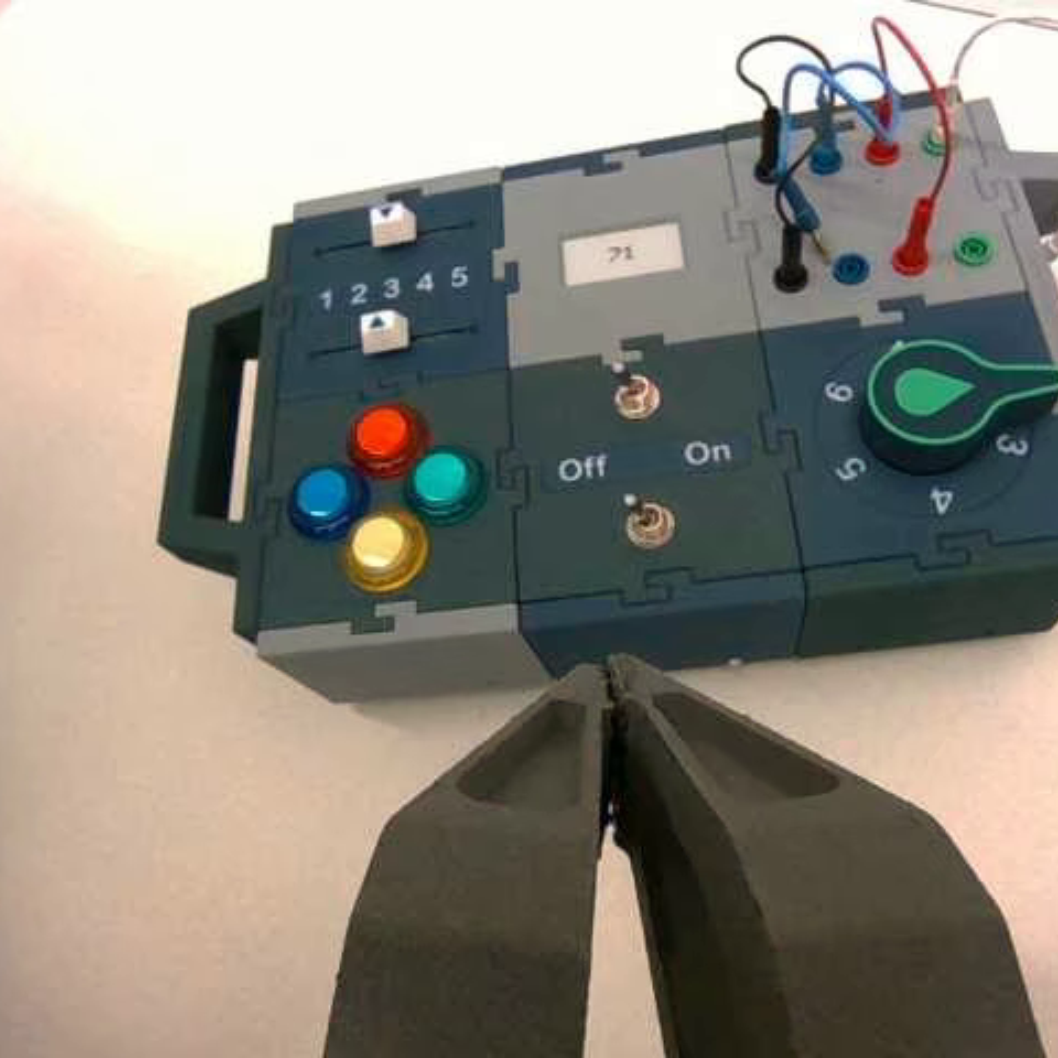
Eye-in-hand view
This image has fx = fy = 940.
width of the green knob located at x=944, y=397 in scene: 2 inches
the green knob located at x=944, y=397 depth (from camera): 13 inches
